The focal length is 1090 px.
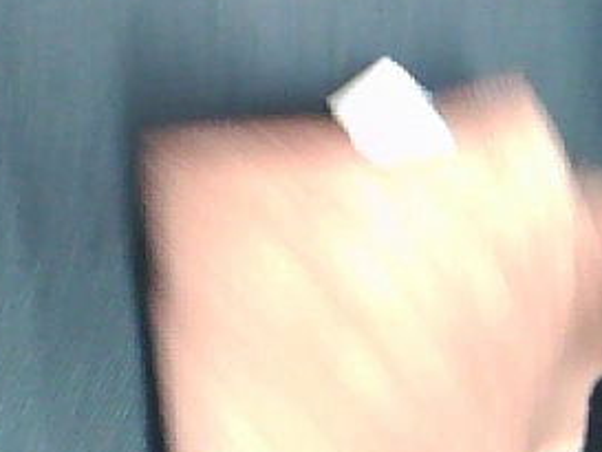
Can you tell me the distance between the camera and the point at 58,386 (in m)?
0.29

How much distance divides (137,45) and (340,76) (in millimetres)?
64

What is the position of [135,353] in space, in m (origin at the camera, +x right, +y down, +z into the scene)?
(-0.045, 0.034, 0.295)

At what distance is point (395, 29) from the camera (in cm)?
33.2

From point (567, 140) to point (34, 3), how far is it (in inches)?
7.25

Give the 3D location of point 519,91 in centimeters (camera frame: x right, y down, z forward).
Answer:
(7.2, -4.4, 35.7)

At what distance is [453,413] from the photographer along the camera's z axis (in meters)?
0.32

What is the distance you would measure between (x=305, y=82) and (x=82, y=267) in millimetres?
85

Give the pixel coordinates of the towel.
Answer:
[375, 331]

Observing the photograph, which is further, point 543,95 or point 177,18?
point 543,95

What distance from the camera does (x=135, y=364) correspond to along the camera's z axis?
11.64 inches

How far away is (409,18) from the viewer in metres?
0.33

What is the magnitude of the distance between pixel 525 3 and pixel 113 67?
145 millimetres

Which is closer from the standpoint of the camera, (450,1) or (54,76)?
(54,76)

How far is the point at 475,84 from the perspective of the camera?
348 millimetres

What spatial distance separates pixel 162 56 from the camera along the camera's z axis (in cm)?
29.5

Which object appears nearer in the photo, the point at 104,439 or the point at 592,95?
the point at 104,439

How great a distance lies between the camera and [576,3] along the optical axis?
0.37 meters
